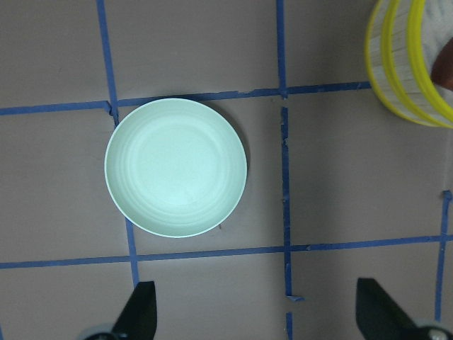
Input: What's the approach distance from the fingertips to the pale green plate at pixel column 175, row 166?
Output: 32.8 centimeters
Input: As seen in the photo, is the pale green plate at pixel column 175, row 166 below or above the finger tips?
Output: Above
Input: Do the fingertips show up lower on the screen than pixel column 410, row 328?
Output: No
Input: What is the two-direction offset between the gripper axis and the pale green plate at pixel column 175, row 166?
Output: Left by 9.1 centimeters and up by 2.9 centimeters
